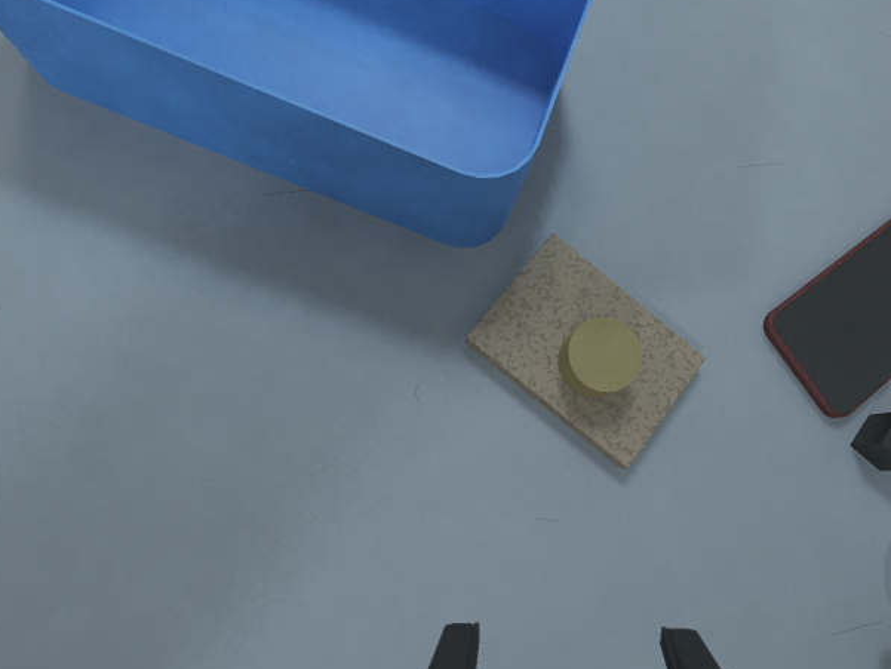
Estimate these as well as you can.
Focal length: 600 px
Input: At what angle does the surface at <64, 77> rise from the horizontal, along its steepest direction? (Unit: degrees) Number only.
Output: 90
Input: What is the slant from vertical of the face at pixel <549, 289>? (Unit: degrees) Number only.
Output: 90
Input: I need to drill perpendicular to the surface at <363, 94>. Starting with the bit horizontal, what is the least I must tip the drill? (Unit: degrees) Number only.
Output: 90
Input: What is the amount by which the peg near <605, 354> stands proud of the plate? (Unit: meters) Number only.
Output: 0.020
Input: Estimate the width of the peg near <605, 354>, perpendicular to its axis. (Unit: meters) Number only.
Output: 0.037
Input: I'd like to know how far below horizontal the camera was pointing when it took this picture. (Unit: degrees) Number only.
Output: 76
